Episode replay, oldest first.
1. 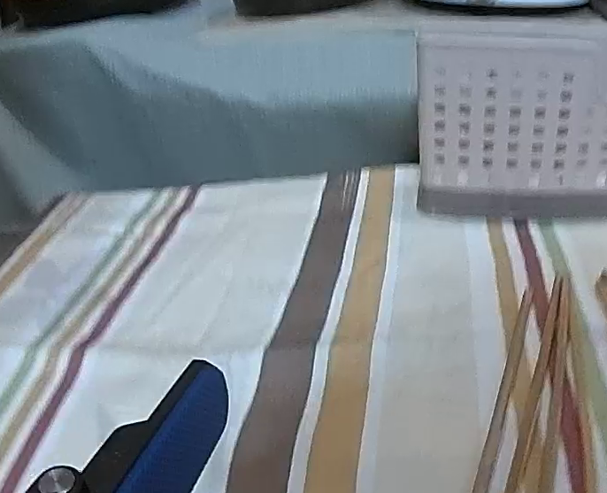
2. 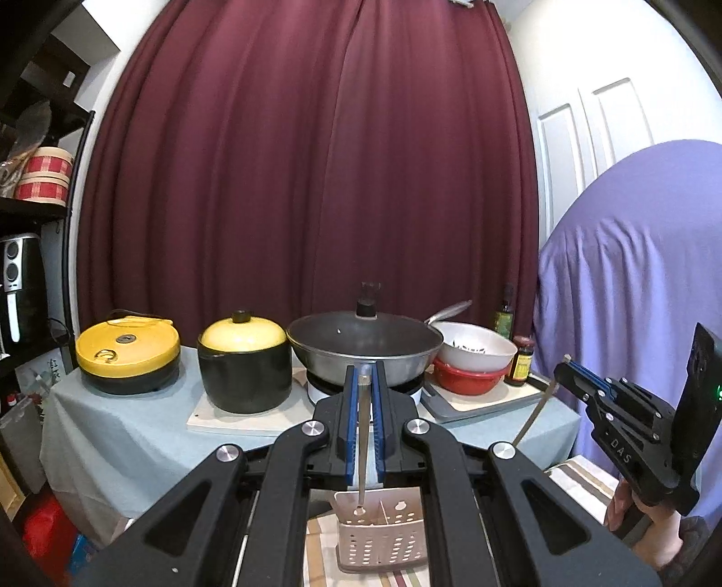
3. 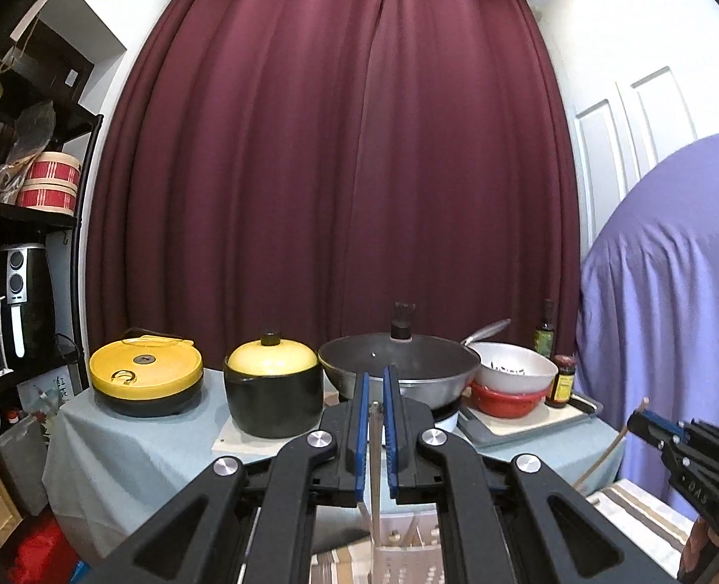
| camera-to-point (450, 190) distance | 93.0 centimetres. |
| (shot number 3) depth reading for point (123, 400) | 43.2 centimetres. |
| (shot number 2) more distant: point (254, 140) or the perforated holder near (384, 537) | Point (254, 140). |
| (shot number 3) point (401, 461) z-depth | 7.2 centimetres. |
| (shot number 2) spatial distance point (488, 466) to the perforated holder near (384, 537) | 30.3 centimetres. |
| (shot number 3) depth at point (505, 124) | 92.1 centimetres. |
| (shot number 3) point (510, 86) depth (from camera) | 88.3 centimetres. |
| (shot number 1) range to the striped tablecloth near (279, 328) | 34.3 centimetres. |
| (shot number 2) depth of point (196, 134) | 67.8 centimetres. |
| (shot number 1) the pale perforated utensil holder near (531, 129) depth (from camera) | 37.3 centimetres. |
